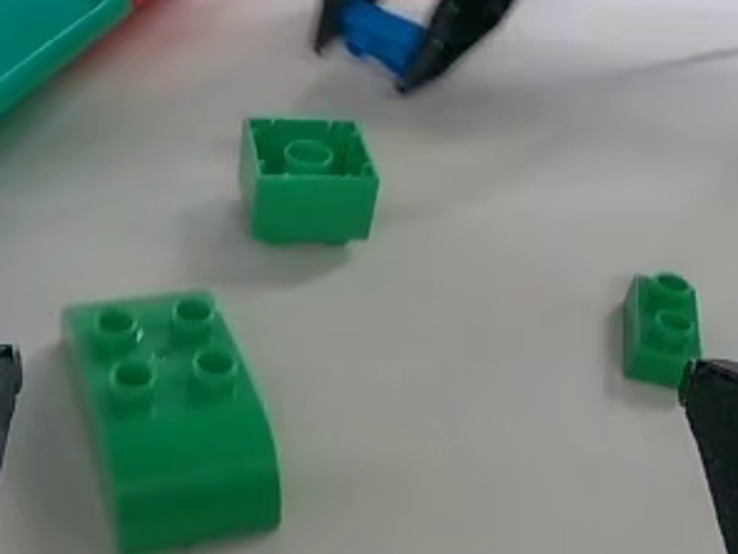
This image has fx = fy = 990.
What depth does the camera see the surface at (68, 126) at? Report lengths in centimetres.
26.5 cm
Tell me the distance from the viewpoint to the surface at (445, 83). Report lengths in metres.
0.318 m
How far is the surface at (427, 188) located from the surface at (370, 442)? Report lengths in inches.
3.9 in
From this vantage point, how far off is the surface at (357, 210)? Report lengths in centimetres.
23.7 cm
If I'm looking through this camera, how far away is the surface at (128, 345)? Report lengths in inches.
6.9 in
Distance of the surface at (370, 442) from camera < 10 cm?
no
